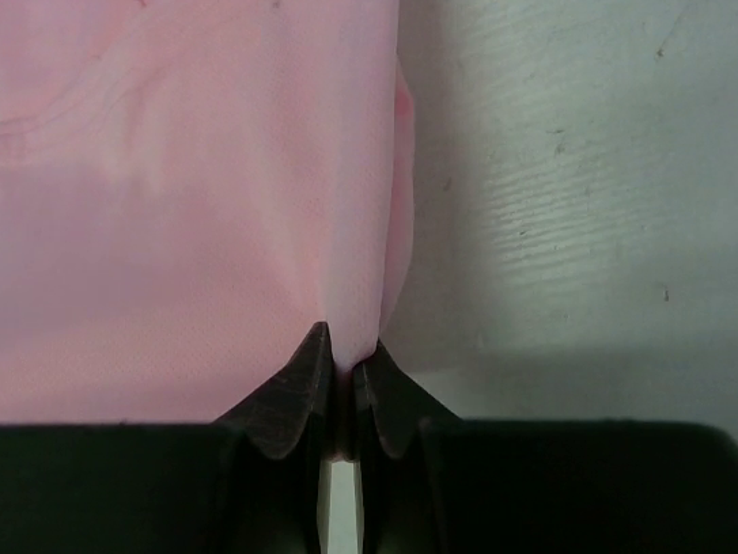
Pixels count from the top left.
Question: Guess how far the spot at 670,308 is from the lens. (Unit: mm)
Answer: 158 mm or so.

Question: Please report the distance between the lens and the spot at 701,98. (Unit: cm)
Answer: 15.4 cm or so.

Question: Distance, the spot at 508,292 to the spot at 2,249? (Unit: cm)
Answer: My estimate is 23.3 cm.

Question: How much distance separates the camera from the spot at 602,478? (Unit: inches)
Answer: 1.3 in or so.

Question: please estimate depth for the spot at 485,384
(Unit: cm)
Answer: Roughly 17.9 cm from the viewpoint.

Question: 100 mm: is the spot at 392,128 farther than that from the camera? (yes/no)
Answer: yes

